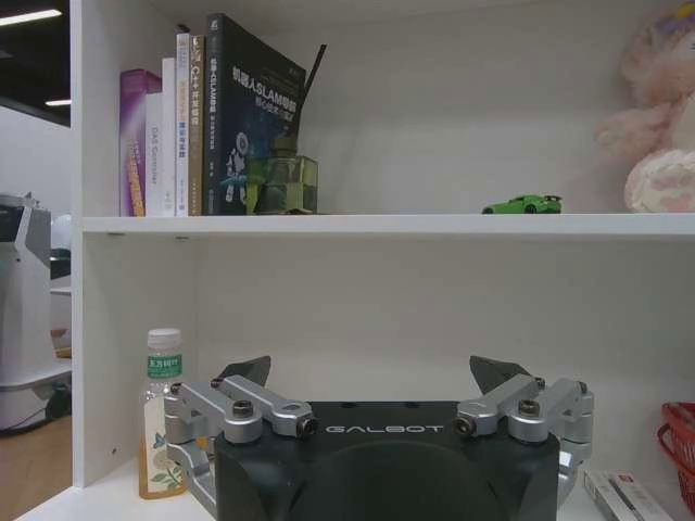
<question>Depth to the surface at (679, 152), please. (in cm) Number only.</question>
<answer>39.0</answer>
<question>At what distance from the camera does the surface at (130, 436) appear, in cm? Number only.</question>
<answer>60.9</answer>
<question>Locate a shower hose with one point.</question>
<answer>Not in frame.</answer>
